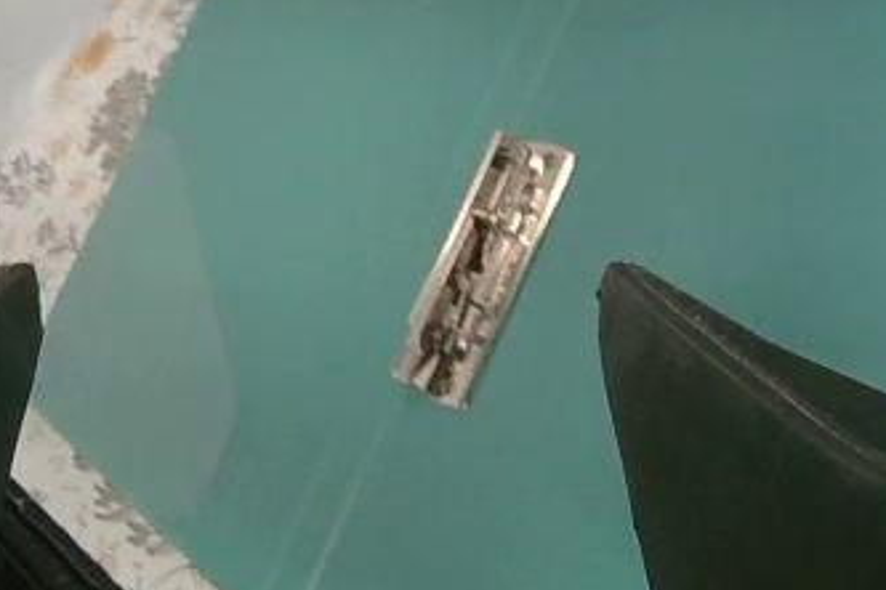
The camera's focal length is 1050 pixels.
Input: If one sentence says the teal cover @ [871, 115] is not left of centre and another says the teal cover @ [871, 115] is not right of centre, which sentence is wrong, the first or the second?
Output: the second
Input: Pulling the teal cover @ [871, 115] to centre it in the picture: is the leading edge its left or right side?
Output: left
